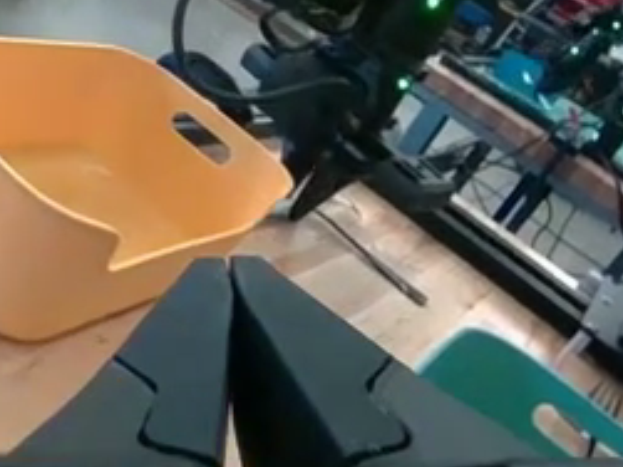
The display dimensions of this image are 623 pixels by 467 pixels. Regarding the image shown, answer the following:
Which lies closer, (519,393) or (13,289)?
(13,289)

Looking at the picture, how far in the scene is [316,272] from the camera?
57.5cm

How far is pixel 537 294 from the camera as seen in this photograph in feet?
2.500

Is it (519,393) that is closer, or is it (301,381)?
(301,381)

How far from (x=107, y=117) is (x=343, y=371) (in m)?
0.442

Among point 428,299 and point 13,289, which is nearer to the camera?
point 13,289

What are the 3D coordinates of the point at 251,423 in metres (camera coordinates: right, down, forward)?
(-0.007, 0.020, 0.089)

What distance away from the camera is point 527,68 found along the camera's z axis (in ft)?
7.239

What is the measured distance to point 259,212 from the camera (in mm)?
446

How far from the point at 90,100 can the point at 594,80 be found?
175.2cm

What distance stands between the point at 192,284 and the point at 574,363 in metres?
0.654

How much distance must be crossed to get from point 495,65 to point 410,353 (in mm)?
1762

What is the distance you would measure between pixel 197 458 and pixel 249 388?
0.031m

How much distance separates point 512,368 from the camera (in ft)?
1.396

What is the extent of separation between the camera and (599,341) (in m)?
0.736

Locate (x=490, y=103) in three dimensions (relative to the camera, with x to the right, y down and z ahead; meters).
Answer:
(0.380, -0.290, 1.842)

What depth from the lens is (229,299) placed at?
0.091 metres

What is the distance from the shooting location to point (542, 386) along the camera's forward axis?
1.399 feet

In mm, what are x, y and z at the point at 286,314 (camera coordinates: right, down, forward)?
(-3, 8, 88)

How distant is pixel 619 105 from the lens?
1.826 metres

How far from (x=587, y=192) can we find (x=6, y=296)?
160.1 cm

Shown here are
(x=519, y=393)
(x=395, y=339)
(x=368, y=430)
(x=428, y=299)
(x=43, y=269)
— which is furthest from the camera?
(x=428, y=299)

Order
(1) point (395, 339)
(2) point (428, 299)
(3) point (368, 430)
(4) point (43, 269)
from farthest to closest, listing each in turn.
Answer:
(2) point (428, 299)
(1) point (395, 339)
(4) point (43, 269)
(3) point (368, 430)
